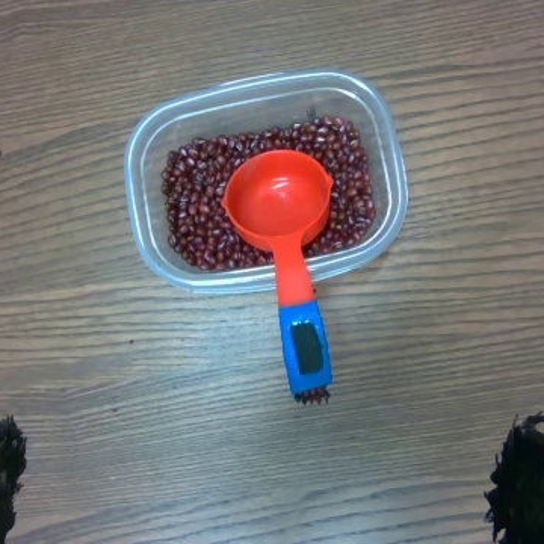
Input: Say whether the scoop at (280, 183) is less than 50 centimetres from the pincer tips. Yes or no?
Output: yes
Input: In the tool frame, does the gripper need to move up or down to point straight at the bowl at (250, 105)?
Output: up
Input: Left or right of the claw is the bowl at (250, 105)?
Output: left
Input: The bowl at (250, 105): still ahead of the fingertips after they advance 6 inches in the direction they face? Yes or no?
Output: yes
